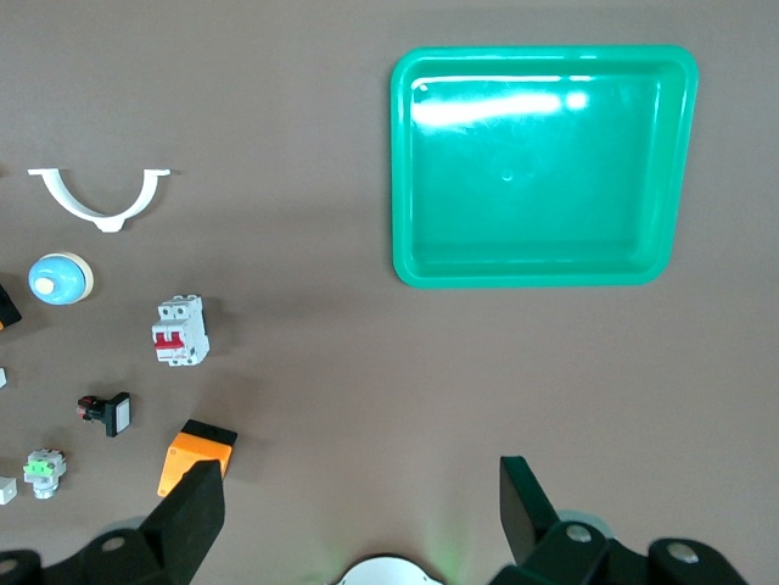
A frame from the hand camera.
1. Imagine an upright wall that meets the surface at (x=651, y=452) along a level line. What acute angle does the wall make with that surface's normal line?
Roughly 0°.
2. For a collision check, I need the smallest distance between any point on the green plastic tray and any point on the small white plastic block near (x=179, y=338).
Roughly 24.0 cm.
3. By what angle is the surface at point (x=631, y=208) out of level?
Roughly 2°.
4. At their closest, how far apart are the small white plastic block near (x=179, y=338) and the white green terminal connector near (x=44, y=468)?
Roughly 24.8 cm.
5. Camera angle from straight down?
Roughly 17°.
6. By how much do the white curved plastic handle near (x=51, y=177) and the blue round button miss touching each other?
Roughly 4.7 cm.
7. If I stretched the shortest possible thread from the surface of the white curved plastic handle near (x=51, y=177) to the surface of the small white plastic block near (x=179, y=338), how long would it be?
Roughly 10.0 cm.
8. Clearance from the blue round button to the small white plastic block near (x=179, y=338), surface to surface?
Roughly 9.7 cm.
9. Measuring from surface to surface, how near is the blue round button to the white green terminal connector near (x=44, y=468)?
Roughly 22.8 cm.
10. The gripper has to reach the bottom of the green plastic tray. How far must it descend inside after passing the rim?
Roughly 2.5 cm.
